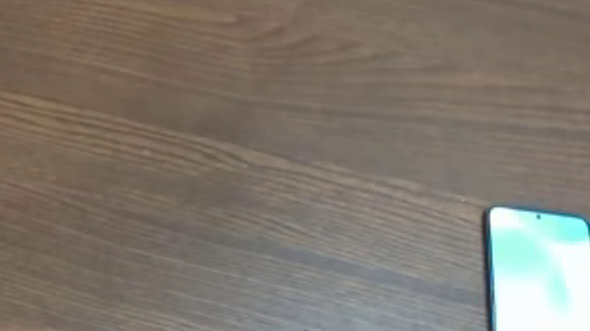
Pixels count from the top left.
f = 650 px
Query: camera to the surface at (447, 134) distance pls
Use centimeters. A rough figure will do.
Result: 51 centimeters.
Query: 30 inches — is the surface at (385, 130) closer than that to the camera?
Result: Yes.
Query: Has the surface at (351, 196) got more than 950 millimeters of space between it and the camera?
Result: No.
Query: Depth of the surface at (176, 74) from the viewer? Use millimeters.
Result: 503 millimeters.
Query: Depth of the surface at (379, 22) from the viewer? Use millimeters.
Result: 556 millimeters.
